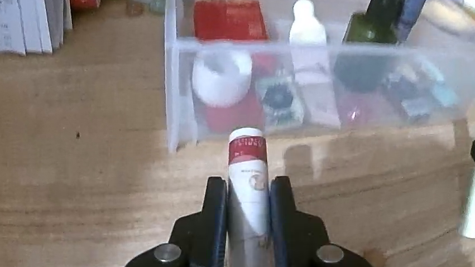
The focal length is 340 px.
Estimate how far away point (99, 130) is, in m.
0.21
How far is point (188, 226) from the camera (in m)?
0.09
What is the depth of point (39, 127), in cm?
19.8
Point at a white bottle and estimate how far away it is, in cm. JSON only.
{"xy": [311, 62], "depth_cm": 17.8}
